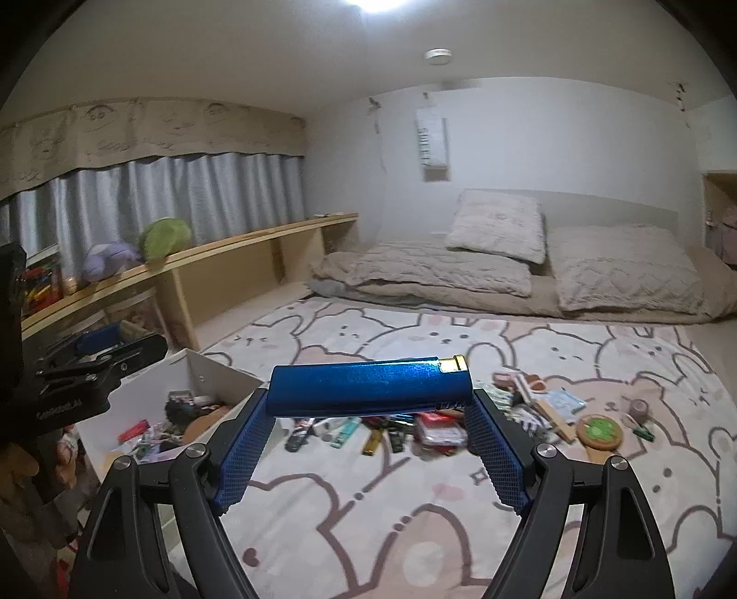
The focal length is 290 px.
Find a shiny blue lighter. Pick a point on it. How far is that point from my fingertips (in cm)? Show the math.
Where the fingertips would meet: pixel (373, 395), depth ≈ 12.9 cm
Shiny blue lighter: pixel (420, 383), depth ≈ 10.4 cm
Ahead = object depth - fingertip depth = 10.4 - 12.9 = -2.5 cm
Right of the fingertips ≈ 1.8 cm
Down from the fingertips ≈ -1.1 cm
Straight-line distance = sqrt(ahead^2 + right^2 + down^2) = sqrt((-2.5)^2 + 1.8^2 + (-1.1)^2) = 3.3 cm
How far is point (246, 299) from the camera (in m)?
1.144
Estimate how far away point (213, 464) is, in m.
0.065
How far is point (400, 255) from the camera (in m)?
1.017
